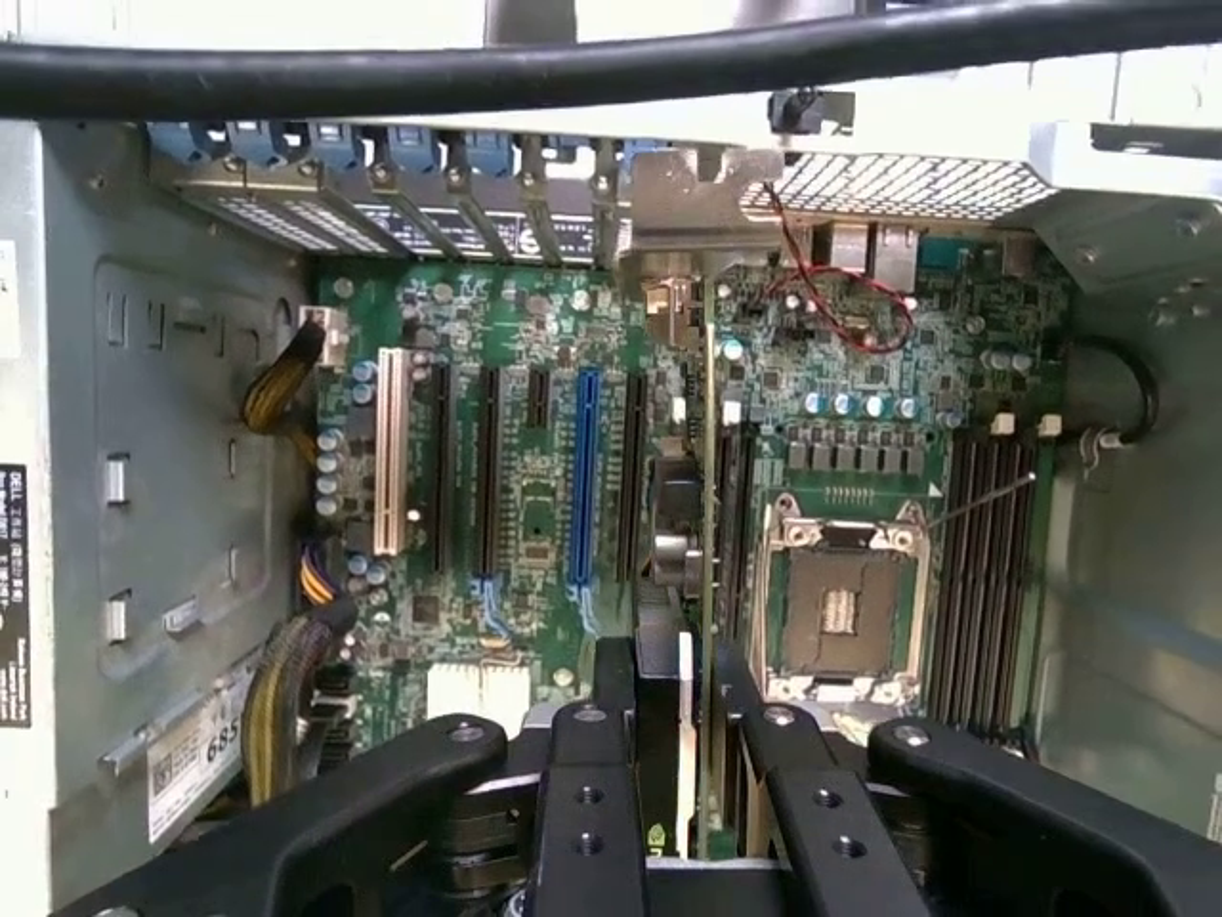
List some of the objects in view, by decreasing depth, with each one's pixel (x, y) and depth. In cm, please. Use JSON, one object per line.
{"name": "green motherboard", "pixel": [543, 409], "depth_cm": 31.4}
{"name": "black cable bundle", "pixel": [1148, 386], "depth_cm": 27.3}
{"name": "black cable bundle", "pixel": [275, 759], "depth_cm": 25.5}
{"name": "black cable bundle", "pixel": [268, 402], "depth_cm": 25.4}

